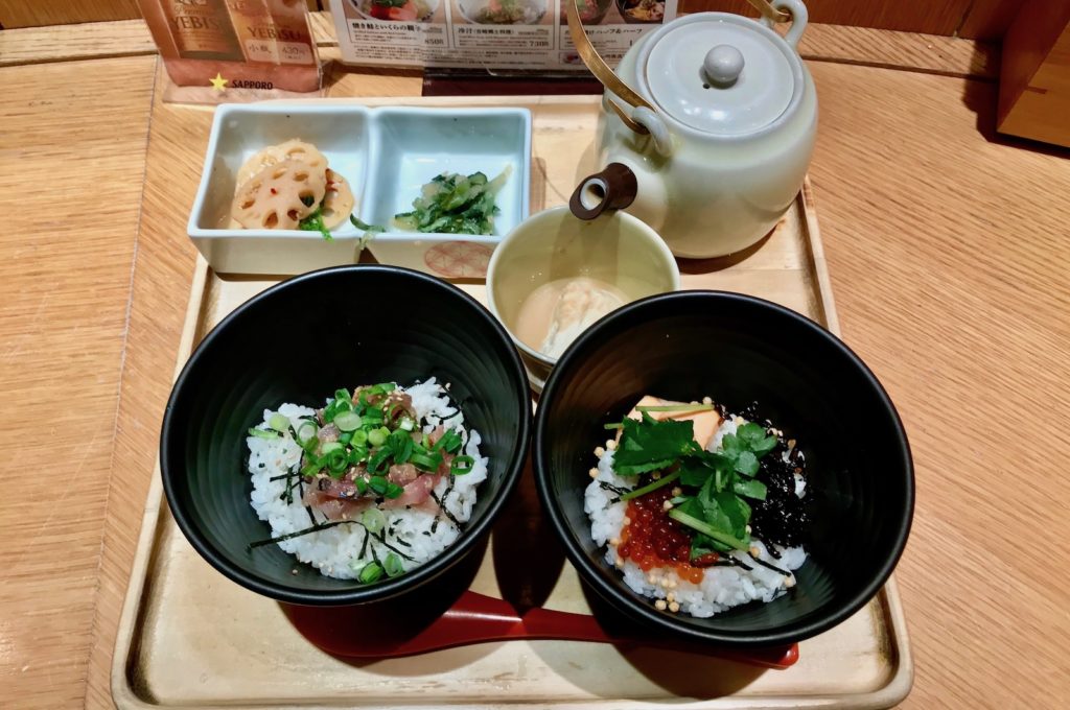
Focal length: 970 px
Of the two, the piece of salmon and the white rectangular divided dish, which is closest to the camera?
Answer:
The piece of salmon.
What width must the gripper clear to close on the teapot lid? Give it in centimeters.
Answer:
About 6 cm.
What's the grasp width for the small white cup? Give it in centimeters.
Answer:
About 8 cm.
Find the distance between the teapot lid at pixel (721, 73) and the white rectangular divided dish at pixel (370, 175). Give it in centimeters.
Answer:
About 16 cm.
